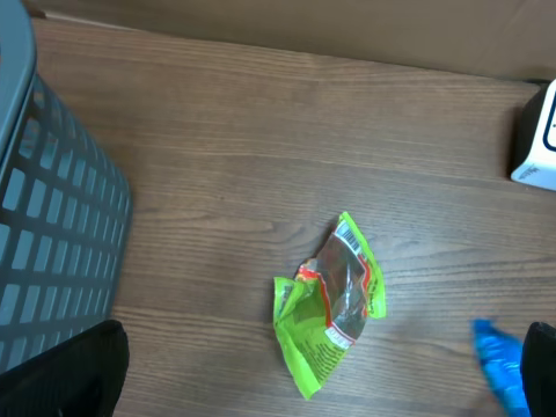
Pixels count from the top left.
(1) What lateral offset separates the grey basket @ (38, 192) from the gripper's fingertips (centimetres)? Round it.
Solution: Left 21 cm.
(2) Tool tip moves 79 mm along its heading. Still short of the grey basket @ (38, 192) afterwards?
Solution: Yes.
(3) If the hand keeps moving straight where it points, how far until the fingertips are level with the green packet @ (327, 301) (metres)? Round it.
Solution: 0.25 m.
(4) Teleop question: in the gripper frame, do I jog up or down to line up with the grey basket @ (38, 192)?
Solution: Down.
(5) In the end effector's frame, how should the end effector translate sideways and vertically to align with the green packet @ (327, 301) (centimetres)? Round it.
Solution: Right 1 cm, then down 19 cm.
